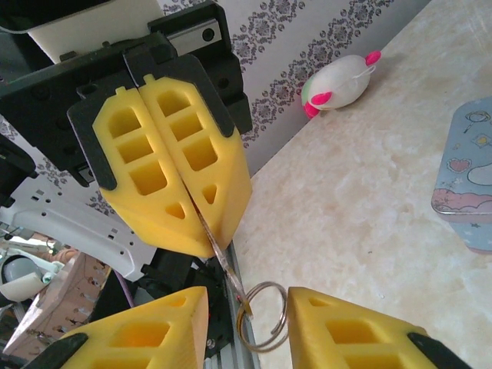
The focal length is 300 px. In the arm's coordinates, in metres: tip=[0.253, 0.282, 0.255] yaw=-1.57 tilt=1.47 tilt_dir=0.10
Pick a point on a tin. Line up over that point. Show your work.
Tin: pixel (470, 181)
Spot straight below the gripper: below the picture
Error right in the picture ≈ 0.098 m
Error up in the picture ≈ 0.149 m
Picture right, in the arm's axes = (cos(yaw), sin(yaw)) = (cos(-1.57), sin(-1.57)) = (0.001, -1.000)
Picture up, in the arm's axes = (-sin(yaw), cos(yaw)) = (1.000, 0.001)
Move = error right × picture right + error up × picture up = 0.098 × (0.001, -1.000) + 0.149 × (1.000, 0.001) = (0.149, -0.098) m
Target = tip + move = (0.253, 0.282) + (0.149, -0.098) = (0.402, 0.184) m
Length of the move = √(0.149² + (-0.098)²) = 0.178 m
Lined up before moving (within 0.02 m)? 0.178 ≥ 0.02, so no
